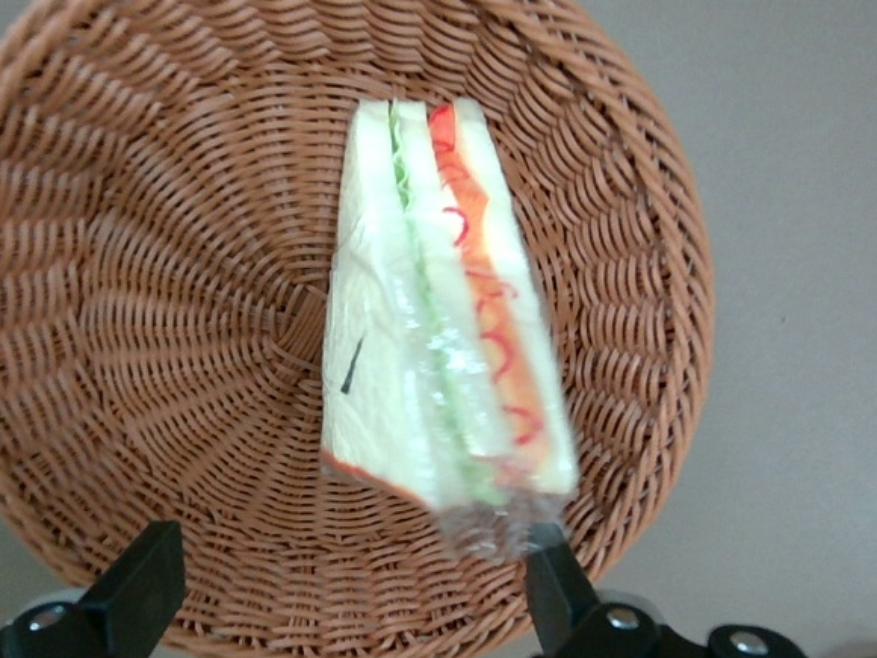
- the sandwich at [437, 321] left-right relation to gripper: right
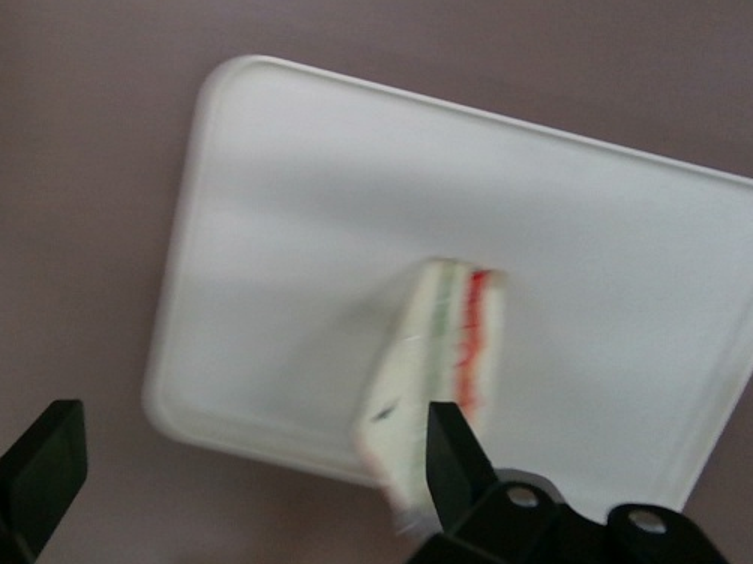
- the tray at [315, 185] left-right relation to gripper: right
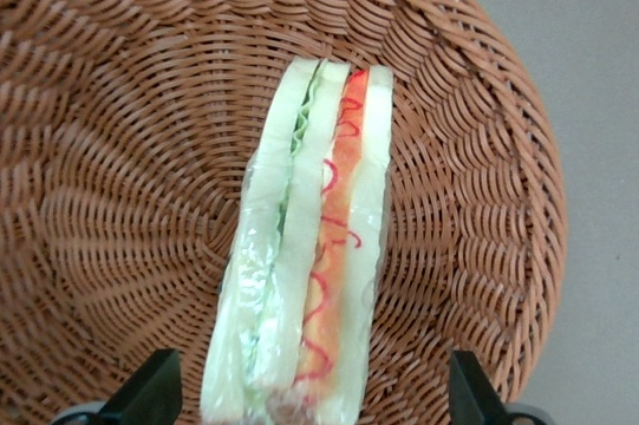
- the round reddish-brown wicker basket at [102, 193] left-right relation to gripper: left
